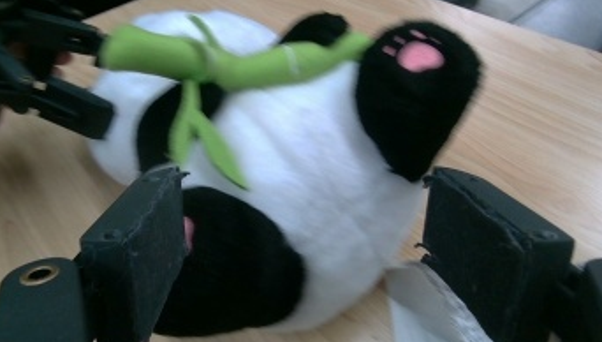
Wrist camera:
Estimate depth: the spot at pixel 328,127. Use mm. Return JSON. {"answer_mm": 151}
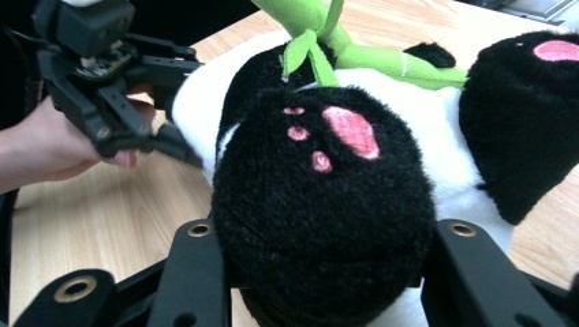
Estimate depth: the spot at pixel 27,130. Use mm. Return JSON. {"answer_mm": 226}
